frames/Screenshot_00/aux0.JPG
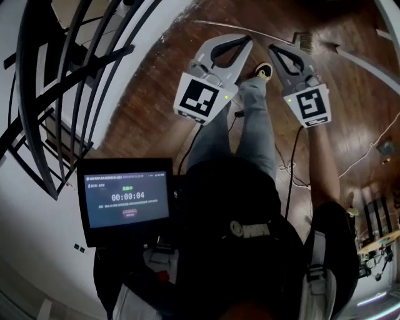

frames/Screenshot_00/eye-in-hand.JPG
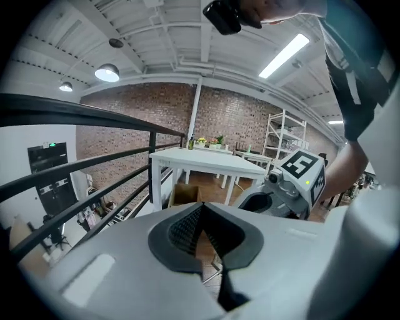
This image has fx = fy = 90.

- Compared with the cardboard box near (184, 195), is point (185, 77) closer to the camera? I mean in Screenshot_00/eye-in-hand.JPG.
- No
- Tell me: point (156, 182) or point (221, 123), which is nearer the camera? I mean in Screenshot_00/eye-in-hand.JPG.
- Point (156, 182)
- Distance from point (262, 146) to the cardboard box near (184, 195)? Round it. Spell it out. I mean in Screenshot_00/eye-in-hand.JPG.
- Two hundred forty-eight centimetres
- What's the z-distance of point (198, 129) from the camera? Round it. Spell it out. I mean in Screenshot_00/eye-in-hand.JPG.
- Two hundred thirty centimetres
